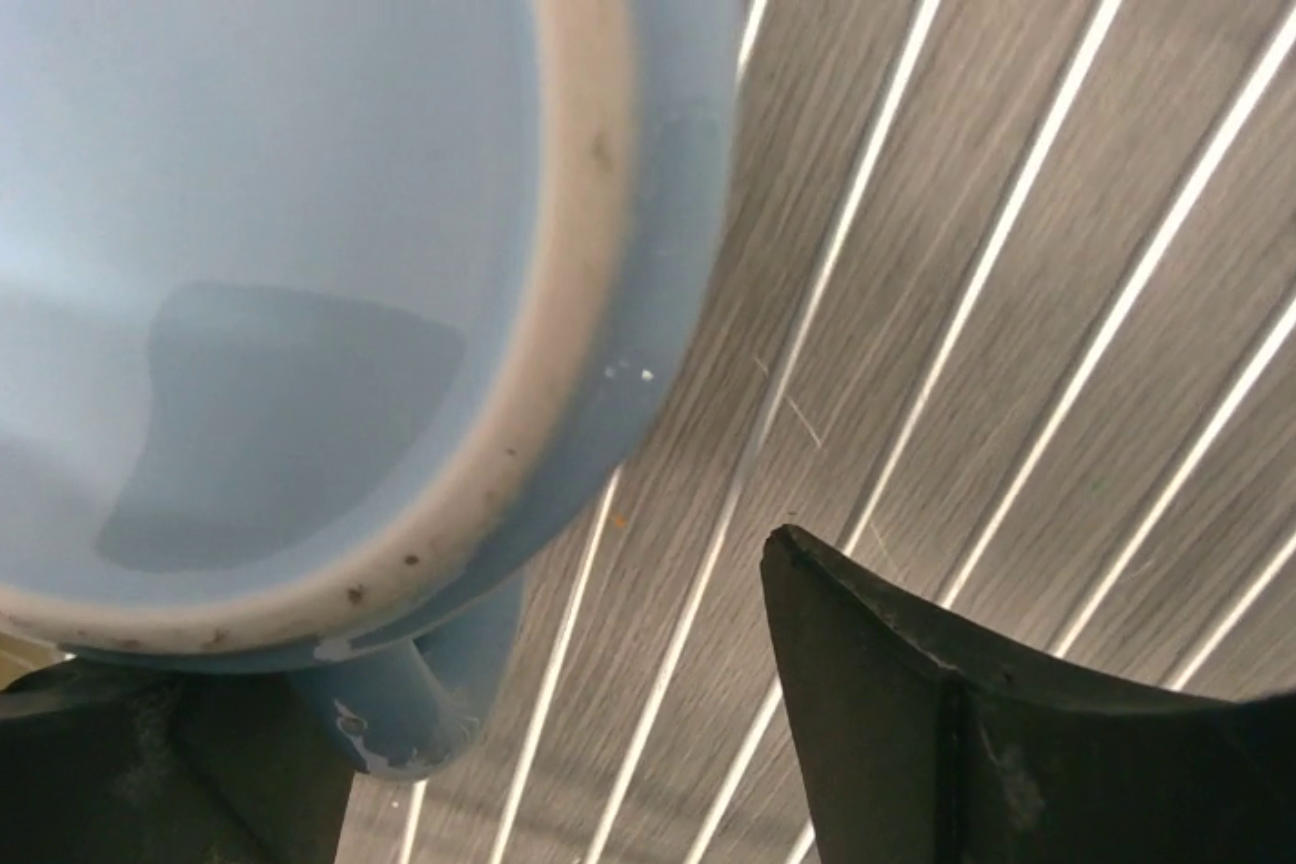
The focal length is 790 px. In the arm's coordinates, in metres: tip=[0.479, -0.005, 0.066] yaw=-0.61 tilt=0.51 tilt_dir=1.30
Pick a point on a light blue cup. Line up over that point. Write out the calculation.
Light blue cup: pixel (201, 508)
Going straight down, the gripper lands at: (615, 441)
Offset right in the picture ~ -0.023 m
Offset up in the picture ~ 0.039 m (measured in the arm's xy plane; from this camera angle, the point appears below the landing spot)
Picture right, in the arm's axes = (cos(yaw), sin(yaw)) = (cos(-0.61), sin(-0.61)) = (0.820, -0.573)
Picture up, in the arm's axes = (-sin(yaw), cos(yaw)) = (0.573, 0.820)
Move = offset right * picture right + offset up * picture up = -0.023 * (0.820, -0.573) + 0.039 * (0.573, 0.820) = (0.003, 0.045) m
New position = tip + move = (0.479, -0.005) + (0.003, 0.045) = (0.482, 0.040) m
Length of the move = sqrt(0.003**2 + 0.045**2) = 0.045 m
Lined up to begin with (within 0.02 m)? 0.045 >= 0.02, so no
